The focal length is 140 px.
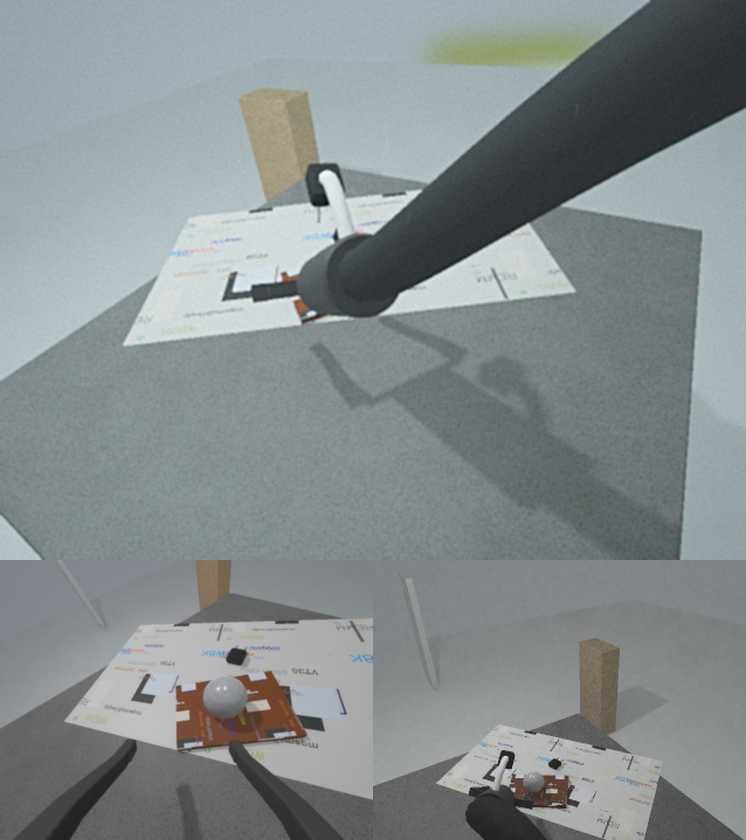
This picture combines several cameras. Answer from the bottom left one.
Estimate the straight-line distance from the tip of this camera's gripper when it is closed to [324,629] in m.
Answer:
0.380

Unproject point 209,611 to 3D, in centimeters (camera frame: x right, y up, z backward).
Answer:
(7.1, 26.6, -42.7)

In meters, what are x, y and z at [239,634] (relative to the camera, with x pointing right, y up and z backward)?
(0.126, 0.157, -0.340)

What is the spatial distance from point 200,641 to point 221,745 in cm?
25.8

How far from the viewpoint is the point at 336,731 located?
0.611ft

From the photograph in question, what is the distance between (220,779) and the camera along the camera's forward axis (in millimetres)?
180

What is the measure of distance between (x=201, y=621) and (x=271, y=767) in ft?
1.263

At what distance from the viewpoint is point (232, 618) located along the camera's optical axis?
383 mm

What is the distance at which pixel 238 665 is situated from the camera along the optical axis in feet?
0.916

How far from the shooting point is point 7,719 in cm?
154.4

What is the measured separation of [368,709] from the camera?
0.639 ft

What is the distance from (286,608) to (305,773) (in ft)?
1.295

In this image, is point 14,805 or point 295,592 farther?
point 295,592

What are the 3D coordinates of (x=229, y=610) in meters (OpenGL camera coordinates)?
(0.125, 0.257, -0.409)

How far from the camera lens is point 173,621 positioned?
2123mm

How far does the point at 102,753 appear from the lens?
0.228 metres

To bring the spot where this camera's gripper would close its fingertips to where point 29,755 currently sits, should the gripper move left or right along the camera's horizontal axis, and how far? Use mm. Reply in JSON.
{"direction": "left", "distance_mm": 272}

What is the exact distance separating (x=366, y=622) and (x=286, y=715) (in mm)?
298

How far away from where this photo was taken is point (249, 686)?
237 millimetres

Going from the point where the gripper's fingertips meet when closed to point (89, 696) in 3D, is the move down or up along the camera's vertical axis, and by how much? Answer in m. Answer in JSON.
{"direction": "up", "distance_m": 0.055}

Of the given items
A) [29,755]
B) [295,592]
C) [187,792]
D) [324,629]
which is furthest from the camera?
[295,592]

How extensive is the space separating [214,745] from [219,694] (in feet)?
0.239

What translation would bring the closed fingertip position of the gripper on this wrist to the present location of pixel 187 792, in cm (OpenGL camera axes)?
(0.4, -7.0, -3.2)

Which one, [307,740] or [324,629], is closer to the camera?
[307,740]

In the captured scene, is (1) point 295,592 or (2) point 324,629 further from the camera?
(1) point 295,592

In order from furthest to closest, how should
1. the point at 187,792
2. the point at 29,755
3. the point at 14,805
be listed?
the point at 29,755, the point at 14,805, the point at 187,792

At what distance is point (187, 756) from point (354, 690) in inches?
10.55
